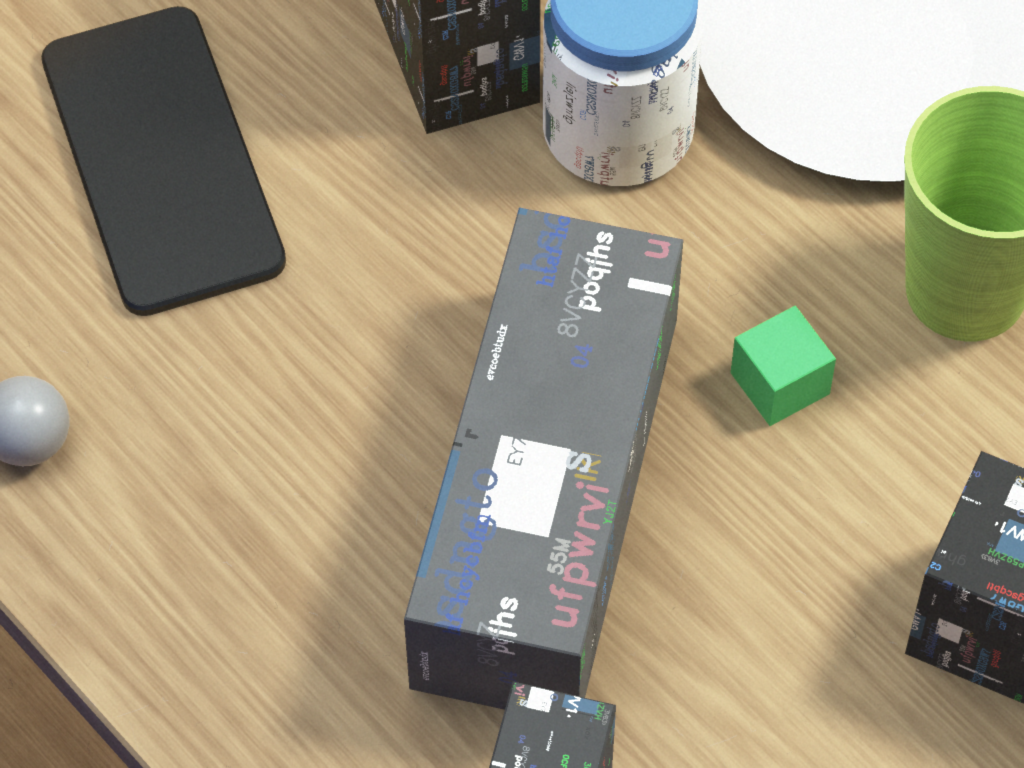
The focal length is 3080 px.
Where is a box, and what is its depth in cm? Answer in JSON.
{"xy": [544, 462], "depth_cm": 128.6}
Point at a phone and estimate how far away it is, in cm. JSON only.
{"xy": [162, 161], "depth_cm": 143.7}
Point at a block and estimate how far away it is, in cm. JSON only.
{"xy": [782, 365], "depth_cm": 135.3}
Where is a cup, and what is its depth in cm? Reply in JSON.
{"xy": [974, 191], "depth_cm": 139.1}
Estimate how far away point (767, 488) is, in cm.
135.9
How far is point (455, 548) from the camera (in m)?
1.266
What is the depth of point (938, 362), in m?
1.391
